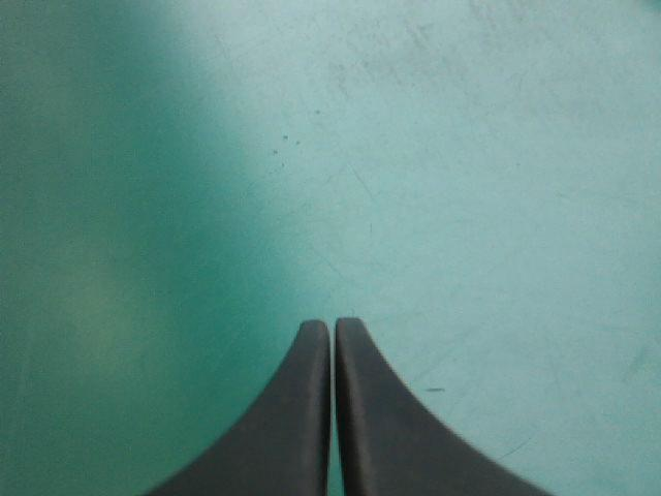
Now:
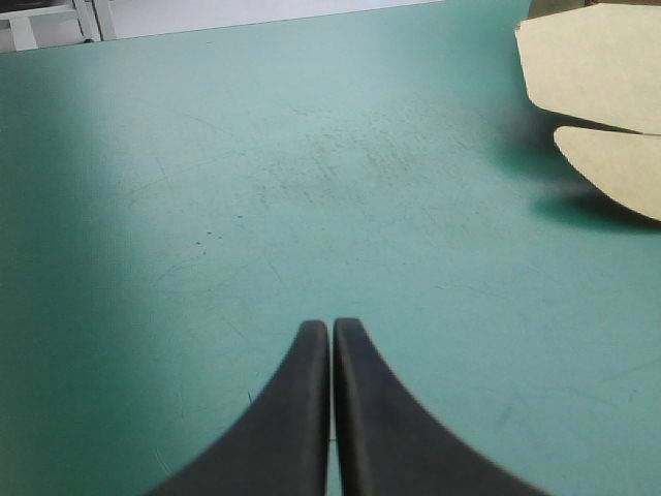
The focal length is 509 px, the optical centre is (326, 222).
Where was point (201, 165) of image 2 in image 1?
[266, 42]
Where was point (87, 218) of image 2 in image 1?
[154, 126]
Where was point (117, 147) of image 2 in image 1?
[170, 24]
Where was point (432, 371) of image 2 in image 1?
[551, 307]
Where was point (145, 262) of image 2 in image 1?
[222, 180]
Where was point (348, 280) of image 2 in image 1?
[449, 191]
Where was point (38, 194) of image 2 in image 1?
[100, 98]
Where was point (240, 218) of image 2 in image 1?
[317, 114]
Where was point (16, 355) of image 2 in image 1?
[115, 294]
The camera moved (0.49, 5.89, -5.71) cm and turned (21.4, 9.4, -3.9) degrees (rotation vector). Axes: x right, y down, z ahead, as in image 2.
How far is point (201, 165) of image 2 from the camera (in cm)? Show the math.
In image 1: (266, 42)
Lens distortion: small
Corrected for the turn = (266, 42) rotated by (-21.4, -9.4, 3.9) degrees = (190, 231)
Shift in y = 231 - 165 = 66 px
Pixels from centre = 231 - 222 = 9 px
Depth = (focal length · move down - pixels from centre · move ahead) / shift = (509 · 5.89 - 9 · (-5.71)) / 66 = (2998.01 - (-51.39)) / 66 = 3049.4 / 66 = 46.2 cm
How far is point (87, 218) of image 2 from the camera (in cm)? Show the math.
In image 1: (154, 126)
Lens distortion: small
Corrected for the turn = (154, 126) rotated by (-21.4, -9.4, 3.9) degrees = (56, 303)
Shift in y = 303 - 218 = 85 px
Pixels from centre = 303 - 222 = 81 px
Depth = (focal length · move down - pixels from centre · move ahead) / shift = (509 · 5.89 - 81 · (-5.71)) / 85 = (2998.01 - (-462.51)) / 85 = 3460.52 / 85 = 40.7 cm
